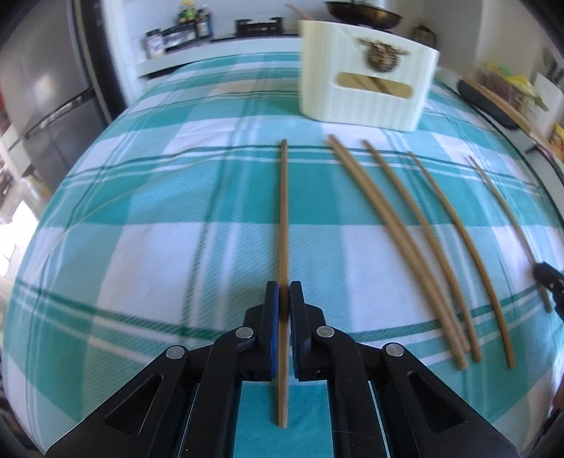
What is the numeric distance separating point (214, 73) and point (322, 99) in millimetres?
347

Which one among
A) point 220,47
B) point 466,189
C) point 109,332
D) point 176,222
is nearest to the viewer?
point 109,332

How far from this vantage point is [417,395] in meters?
0.045

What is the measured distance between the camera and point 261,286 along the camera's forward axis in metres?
0.130

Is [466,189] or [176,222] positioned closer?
[176,222]

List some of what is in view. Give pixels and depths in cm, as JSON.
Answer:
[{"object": "cream ribbed basket", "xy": [367, 75], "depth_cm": 18.8}, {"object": "single wooden chopstick", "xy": [283, 216], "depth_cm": 15.8}, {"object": "teal-and-white checked cloth", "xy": [157, 209], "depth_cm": 16.7}]

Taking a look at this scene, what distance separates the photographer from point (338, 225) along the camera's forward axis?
156 millimetres

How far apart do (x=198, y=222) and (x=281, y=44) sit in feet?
2.051

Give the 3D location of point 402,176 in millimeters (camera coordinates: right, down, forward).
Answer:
(115, -51, 188)

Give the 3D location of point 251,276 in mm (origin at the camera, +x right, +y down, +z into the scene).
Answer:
(-19, 29, 134)

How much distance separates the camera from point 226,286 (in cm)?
13.0

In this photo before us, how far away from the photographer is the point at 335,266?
0.137m

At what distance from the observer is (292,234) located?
152mm

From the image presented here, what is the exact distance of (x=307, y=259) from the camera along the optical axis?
0.141 m

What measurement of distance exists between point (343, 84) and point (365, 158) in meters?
0.090

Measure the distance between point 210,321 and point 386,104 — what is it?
27.8cm

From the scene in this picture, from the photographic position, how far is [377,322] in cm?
11.5

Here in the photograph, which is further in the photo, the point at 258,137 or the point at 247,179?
the point at 258,137
